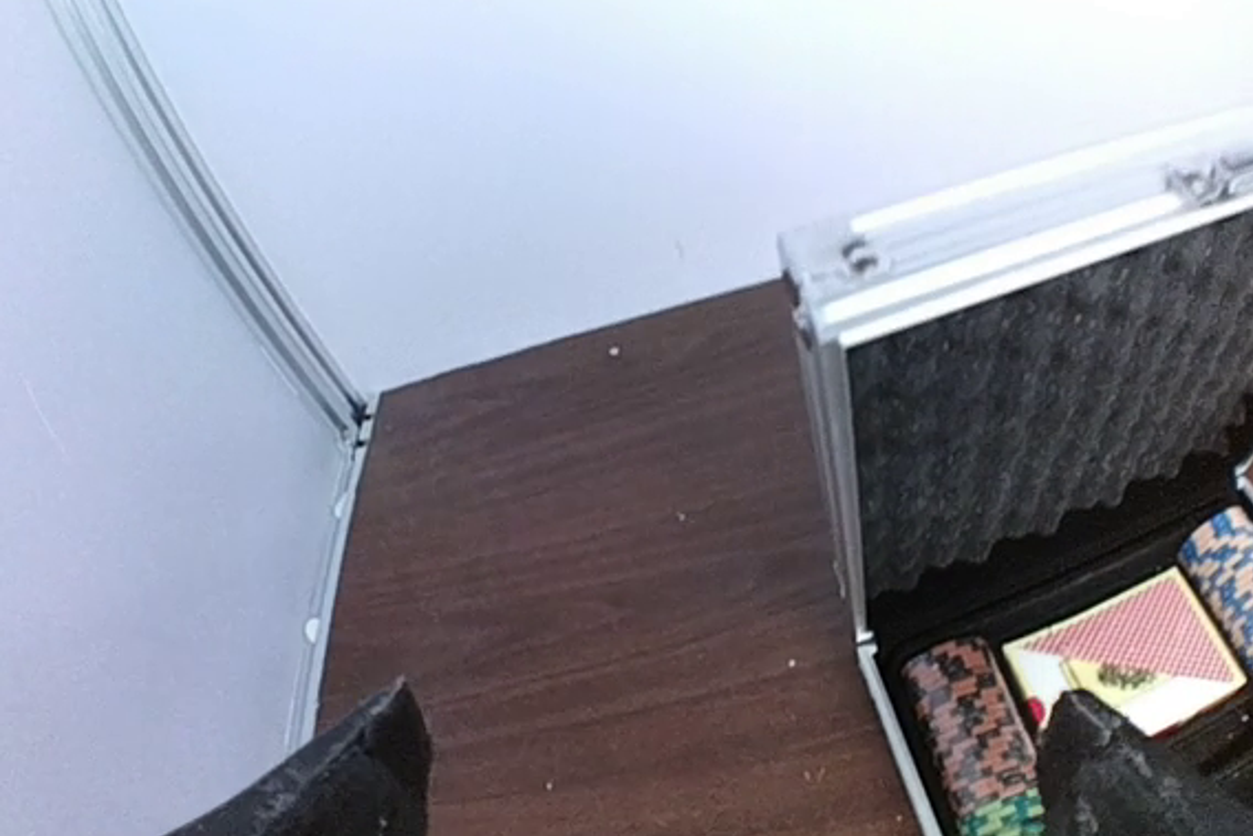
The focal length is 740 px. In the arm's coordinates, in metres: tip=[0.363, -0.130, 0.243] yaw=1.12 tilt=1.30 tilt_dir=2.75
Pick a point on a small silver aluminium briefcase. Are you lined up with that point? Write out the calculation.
Small silver aluminium briefcase: at (1055, 354)
Where the gripper would land if it went straight down: below the image
Gap right in the image ~ 0.082 m
Gap up in the image ~ 0.111 m
Image right, in the arm's axes = (cos(yaw), sin(yaw)) = (cos(1.12), sin(1.12)) = (0.436, 0.900)
Image up, in the arm's axes = (-sin(yaw), cos(yaw)) = (-0.900, 0.436)
Move = gap right * image right + gap up * image up = 0.082 * (0.436, 0.900) + 0.111 * (-0.900, 0.436) = (-0.064, 0.122) m
Goal = tip + move = (0.363, -0.130) + (-0.064, 0.122) = (0.299, -0.008) m
Length of the move = sqrt((-0.064)**2 + 0.122**2) = 0.138 m
Lined up (within 0.02 m)? 0.138 >= 0.02, so no
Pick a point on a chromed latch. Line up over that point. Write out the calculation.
Chromed latch: at (1238, 173)
Where the gripper would land if it went straight down: below the image
Gap right in the image ~ 0.117 m
Gap up in the image ~ 0.090 m
Image right, in the arm's axes = (cos(yaw), sin(yaw)) = (cos(1.12), sin(1.12)) = (0.436, 0.900)
Image up, in the arm's axes = (-sin(yaw), cos(yaw)) = (-0.900, 0.436)
Move = gap right * image right + gap up * image up = 0.117 * (0.436, 0.900) + 0.090 * (-0.900, 0.436) = (-0.030, 0.145) m
Goal = tip + move = (0.363, -0.130) + (-0.030, 0.145) = (0.333, 0.015) m
Length of the move = sqrt((-0.030)**2 + 0.145**2) = 0.148 m
Lined up before moving (within 0.02 m)? 0.148 >= 0.02, so no
